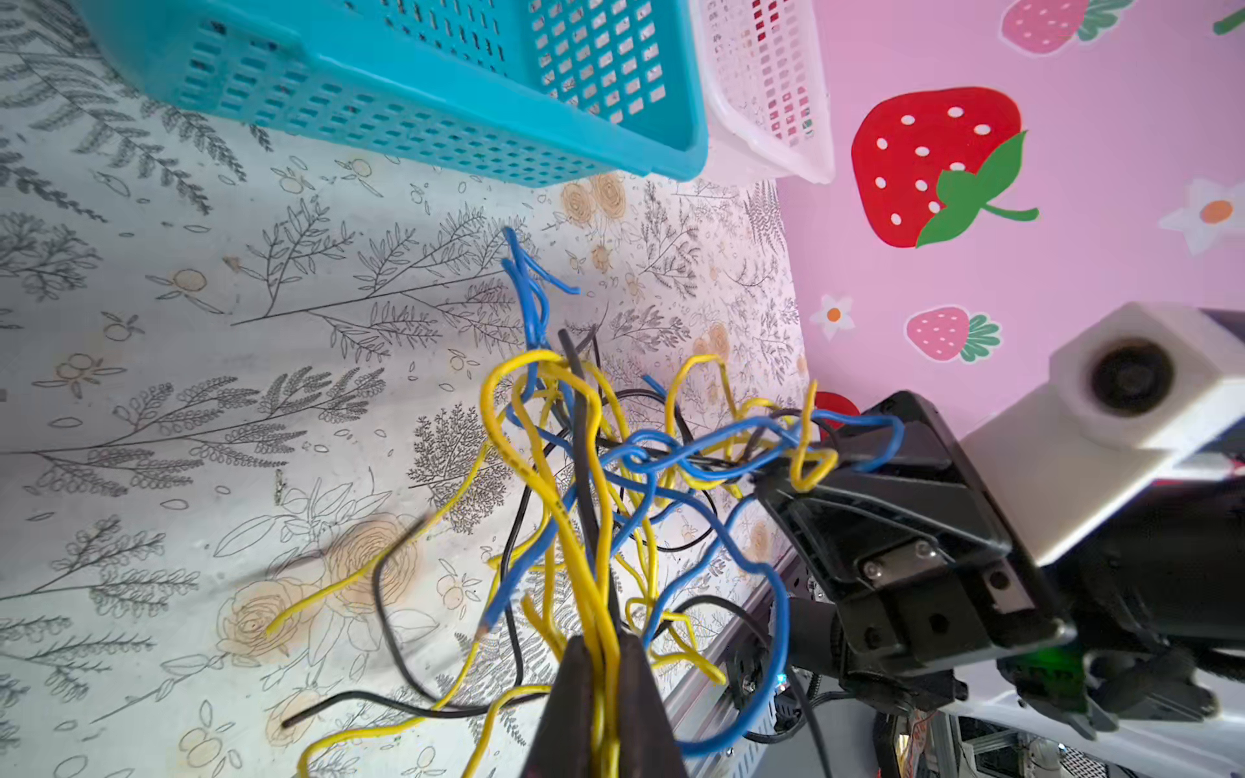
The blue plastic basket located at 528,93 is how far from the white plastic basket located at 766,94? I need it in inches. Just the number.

16.0

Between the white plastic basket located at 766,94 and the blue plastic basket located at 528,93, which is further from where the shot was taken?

white plastic basket

